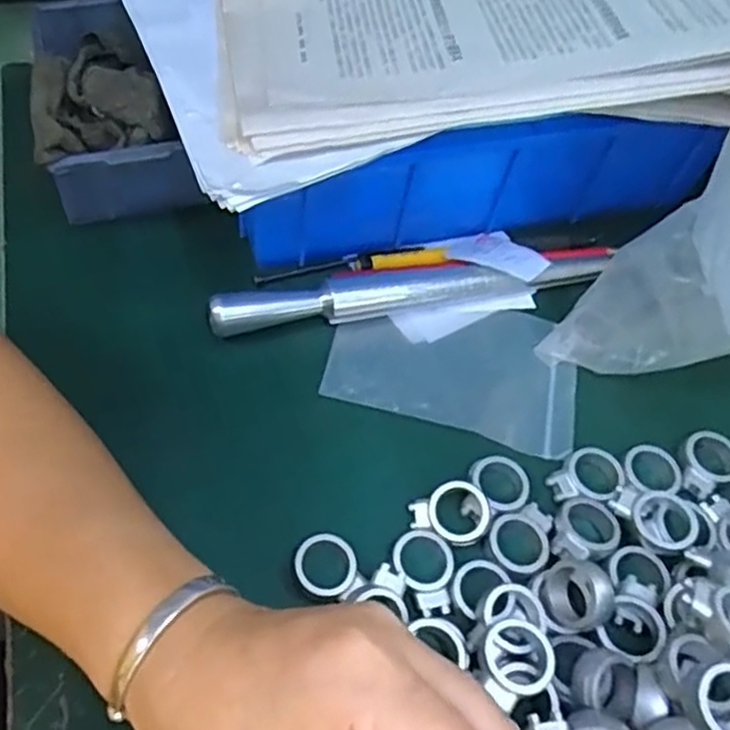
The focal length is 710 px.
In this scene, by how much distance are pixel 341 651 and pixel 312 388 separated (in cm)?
17.4

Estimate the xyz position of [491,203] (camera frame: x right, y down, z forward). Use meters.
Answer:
(0.068, -0.091, 0.397)

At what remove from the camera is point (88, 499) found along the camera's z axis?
0.252 metres

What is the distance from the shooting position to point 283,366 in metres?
0.364

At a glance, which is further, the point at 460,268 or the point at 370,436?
the point at 460,268

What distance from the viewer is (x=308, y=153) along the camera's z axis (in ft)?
0.983

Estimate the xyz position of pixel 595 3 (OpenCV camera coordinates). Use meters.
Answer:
(0.109, -0.173, 0.340)

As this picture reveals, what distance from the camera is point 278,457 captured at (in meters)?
0.346

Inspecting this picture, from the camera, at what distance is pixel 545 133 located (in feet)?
1.136

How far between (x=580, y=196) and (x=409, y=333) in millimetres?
129

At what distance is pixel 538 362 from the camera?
38.1 centimetres

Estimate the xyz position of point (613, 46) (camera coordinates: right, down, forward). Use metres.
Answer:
(0.110, -0.145, 0.324)

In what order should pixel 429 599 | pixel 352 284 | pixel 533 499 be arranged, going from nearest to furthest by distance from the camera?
pixel 429 599 < pixel 533 499 < pixel 352 284

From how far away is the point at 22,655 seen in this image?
275mm

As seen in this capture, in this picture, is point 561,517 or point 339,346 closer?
point 561,517

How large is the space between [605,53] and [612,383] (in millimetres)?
164

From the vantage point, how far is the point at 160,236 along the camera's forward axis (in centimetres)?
39.9

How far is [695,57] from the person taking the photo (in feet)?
1.020

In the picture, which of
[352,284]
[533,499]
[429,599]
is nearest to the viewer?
[429,599]

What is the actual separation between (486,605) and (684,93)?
0.233 m

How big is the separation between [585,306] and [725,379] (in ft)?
0.277

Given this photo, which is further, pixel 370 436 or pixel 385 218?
pixel 385 218

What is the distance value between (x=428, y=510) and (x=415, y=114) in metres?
0.173
